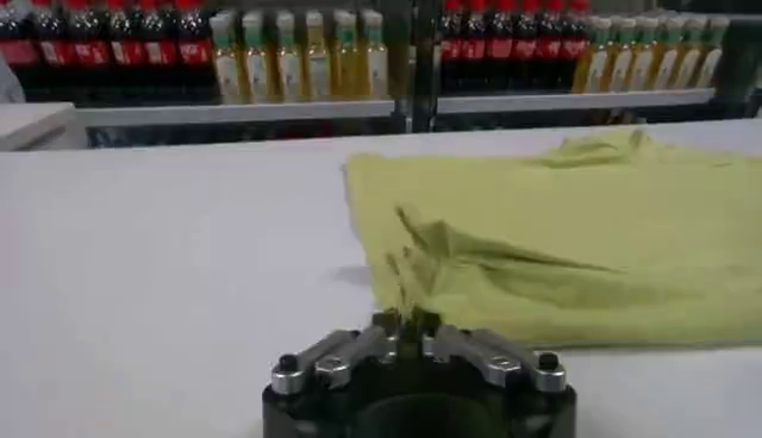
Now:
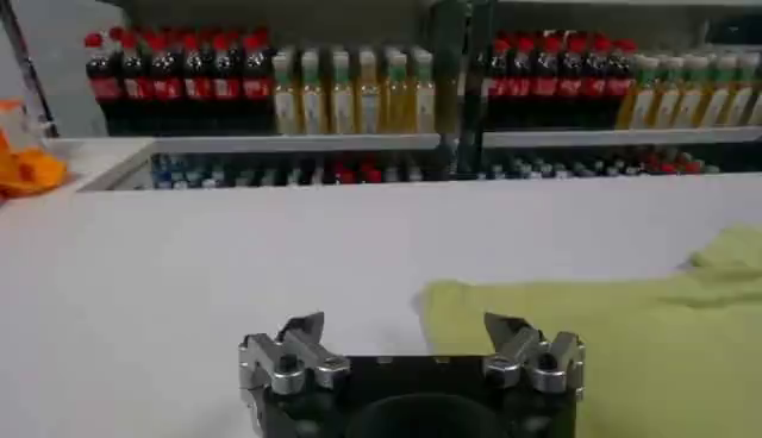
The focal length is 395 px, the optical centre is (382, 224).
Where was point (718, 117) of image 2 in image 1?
[669, 79]
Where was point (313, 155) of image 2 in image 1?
[262, 125]
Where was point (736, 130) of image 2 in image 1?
[686, 92]
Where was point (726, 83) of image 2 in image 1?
[676, 45]
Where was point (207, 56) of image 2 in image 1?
[136, 17]
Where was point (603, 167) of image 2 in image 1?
hidden
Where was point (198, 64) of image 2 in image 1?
[125, 26]
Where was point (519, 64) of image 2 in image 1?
[473, 26]
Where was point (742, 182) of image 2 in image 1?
[687, 131]
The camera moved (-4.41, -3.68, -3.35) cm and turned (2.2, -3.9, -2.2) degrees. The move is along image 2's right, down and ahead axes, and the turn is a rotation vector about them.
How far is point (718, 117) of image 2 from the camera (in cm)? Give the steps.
Same point in image 1: (669, 79)
Lens distortion: small
With the camera's turn undone = (669, 79) rotated by (-2.2, 3.9, 2.2) degrees = (713, 101)
Parallax in y = 101 − 117 = -16 px
Pixels from centre = 101 − 224 = -123 px
Depth = (focal length × move down − pixels from centre × move ahead) ÷ parallax = (395 × (-3.68) − (-123) × (-3.35)) ÷ (-16) = (-1453.6 − 412.05) ÷ (-16) = -1865.65 ÷ (-16) = 116.6 cm
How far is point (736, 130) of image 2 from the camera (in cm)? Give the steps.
Same point in image 1: (686, 92)
Lens distortion: small
With the camera's turn undone = (686, 92) rotated by (-2.2, 3.9, 2.2) degrees = (732, 114)
Parallax in y = 114 − 130 = -16 px
Pixels from centre = 114 − 224 = -110 px
Depth = (focal length × move down − pixels from centre × move ahead) ÷ parallax = (395 × (-3.68) − (-110) × (-3.35)) ÷ (-16) = (-1453.6 − 368.5) ÷ (-16) = -1822.1 ÷ (-16) = 113.9 cm
